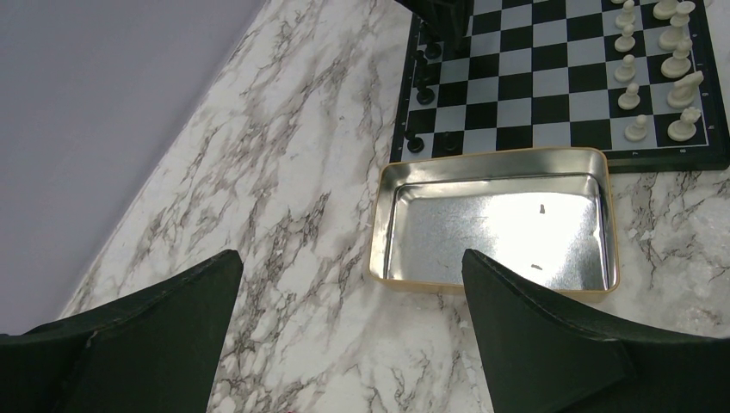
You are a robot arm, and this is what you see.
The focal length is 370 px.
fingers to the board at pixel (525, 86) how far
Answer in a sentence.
I'd put it at 31.2 cm.
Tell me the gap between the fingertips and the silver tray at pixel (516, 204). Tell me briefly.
Estimated at 24.4 cm.
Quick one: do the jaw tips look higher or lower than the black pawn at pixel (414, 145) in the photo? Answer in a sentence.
The jaw tips are lower in the photo.
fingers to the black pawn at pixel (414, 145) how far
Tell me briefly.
Close to 26.6 cm.
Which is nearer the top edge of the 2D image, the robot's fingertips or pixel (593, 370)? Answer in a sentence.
The robot's fingertips are closer to the top edge than pixel (593, 370).
